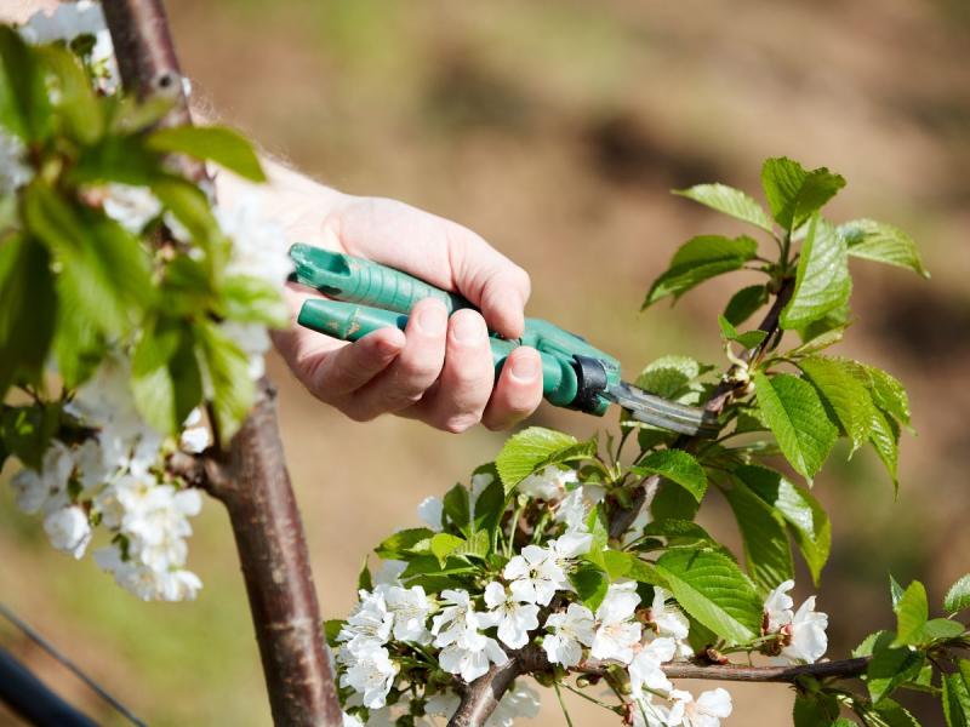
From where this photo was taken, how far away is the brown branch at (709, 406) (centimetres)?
72.3 cm.
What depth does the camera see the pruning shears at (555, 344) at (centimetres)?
81.6 cm.
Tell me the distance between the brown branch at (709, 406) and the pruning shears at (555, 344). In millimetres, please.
115 mm.
